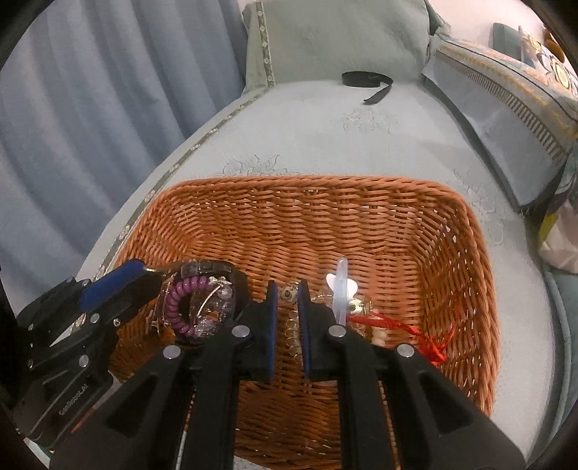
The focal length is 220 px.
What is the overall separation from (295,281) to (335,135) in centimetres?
28.5

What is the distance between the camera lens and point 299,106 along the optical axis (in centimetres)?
50.5

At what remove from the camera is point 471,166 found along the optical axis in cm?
26.3

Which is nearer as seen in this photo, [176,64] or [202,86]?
[176,64]

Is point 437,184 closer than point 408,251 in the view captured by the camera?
Yes

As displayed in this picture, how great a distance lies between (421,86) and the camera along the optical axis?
0.583 meters

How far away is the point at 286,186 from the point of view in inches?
7.06

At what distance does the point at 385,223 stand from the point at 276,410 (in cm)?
16.2

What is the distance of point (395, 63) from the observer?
58.2cm

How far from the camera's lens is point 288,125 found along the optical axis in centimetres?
41.6

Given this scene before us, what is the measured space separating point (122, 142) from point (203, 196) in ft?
1.516

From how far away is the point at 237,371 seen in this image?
63mm

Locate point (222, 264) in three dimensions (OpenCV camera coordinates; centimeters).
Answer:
(-4.5, 2.1, 14.8)

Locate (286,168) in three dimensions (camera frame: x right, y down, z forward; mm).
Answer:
(-2, -94, 306)

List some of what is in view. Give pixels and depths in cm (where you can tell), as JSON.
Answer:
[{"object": "bed", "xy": [325, 145], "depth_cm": 33.6}, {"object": "pale bead bracelet", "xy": [292, 325]}, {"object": "clear hair stick", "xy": [341, 286]}, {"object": "red cord", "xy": [395, 323]}, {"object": "black strap", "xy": [365, 81], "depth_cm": 59.4}, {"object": "wicker basket", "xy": [361, 224], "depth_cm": 17.4}]

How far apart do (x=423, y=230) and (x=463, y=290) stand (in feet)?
0.207

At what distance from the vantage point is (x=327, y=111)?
44.2cm

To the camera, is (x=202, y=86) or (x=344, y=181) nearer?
(x=344, y=181)
